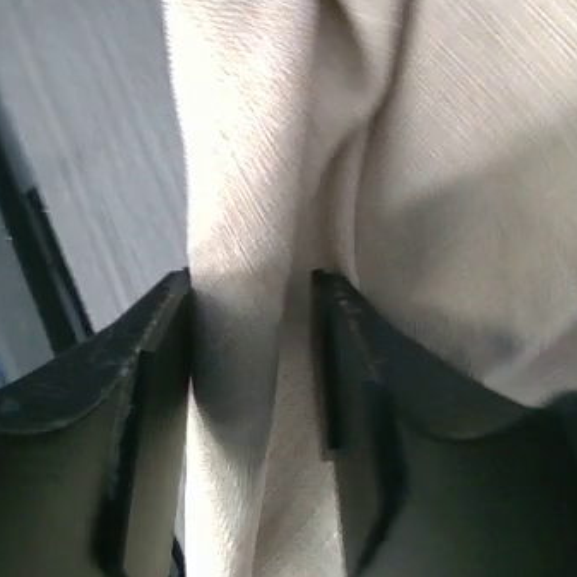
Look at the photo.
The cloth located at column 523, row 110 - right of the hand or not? Yes.
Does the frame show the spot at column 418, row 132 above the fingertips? Yes.
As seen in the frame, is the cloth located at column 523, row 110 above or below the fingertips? Above.
